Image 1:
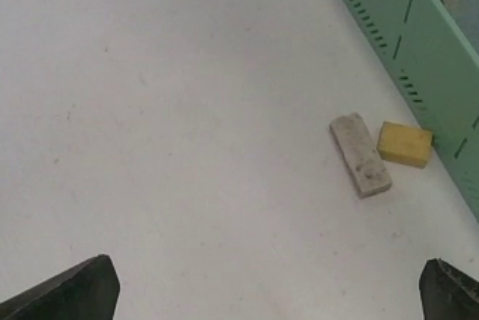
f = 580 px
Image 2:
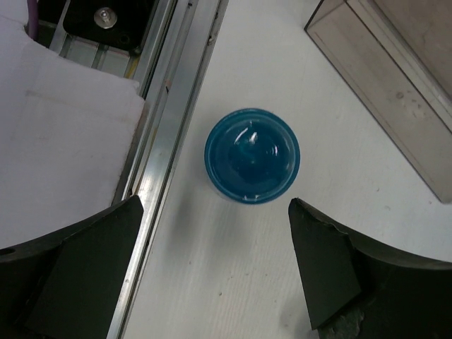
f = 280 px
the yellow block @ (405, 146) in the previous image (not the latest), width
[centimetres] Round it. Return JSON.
{"answer_cm": 3}
